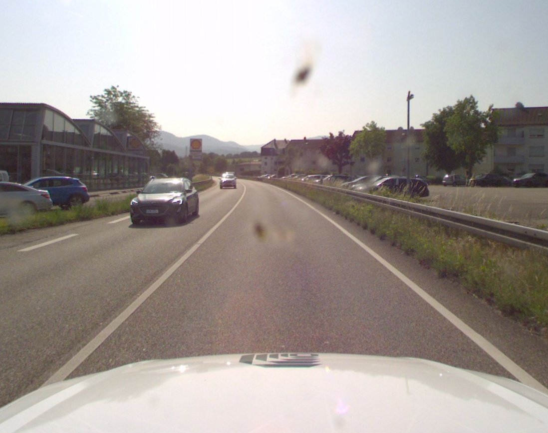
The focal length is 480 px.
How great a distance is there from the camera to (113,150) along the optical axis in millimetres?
50979

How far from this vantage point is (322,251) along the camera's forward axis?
9.71m

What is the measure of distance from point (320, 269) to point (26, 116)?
1363 inches

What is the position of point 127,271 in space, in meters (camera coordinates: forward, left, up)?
(8.17, 2.44, -0.89)

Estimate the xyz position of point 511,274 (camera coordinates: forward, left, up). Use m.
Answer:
(5.94, -2.86, -0.68)

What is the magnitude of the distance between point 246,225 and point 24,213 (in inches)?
344

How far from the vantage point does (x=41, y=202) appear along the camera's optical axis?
61.3 feet

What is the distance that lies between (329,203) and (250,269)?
13512 millimetres

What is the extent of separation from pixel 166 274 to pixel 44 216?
34.0ft

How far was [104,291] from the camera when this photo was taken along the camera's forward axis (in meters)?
6.72

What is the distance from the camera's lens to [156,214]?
53.9ft

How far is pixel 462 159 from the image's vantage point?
78.6 meters

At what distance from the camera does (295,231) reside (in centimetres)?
1321

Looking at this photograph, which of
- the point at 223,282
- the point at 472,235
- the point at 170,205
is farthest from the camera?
the point at 170,205

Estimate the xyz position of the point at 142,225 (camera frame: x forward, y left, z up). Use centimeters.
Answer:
(1570, 424, -28)

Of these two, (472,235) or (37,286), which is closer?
(37,286)

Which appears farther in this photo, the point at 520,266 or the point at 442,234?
the point at 442,234

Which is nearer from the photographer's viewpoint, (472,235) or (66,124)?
(472,235)

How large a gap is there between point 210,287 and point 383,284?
239 cm

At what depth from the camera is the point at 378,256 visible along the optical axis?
8962 mm

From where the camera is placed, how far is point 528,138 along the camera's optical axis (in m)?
71.6

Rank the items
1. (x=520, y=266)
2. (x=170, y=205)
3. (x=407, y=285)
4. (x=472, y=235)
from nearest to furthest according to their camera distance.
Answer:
(x=520, y=266), (x=407, y=285), (x=472, y=235), (x=170, y=205)

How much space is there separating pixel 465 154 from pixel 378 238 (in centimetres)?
7436
